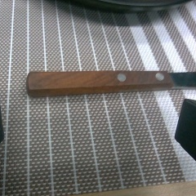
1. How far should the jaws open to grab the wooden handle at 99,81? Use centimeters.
Approximately 1.4 cm.
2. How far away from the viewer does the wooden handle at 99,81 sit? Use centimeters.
Roughly 11.6 cm from the viewpoint.
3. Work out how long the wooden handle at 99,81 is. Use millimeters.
My estimate is 101 mm.
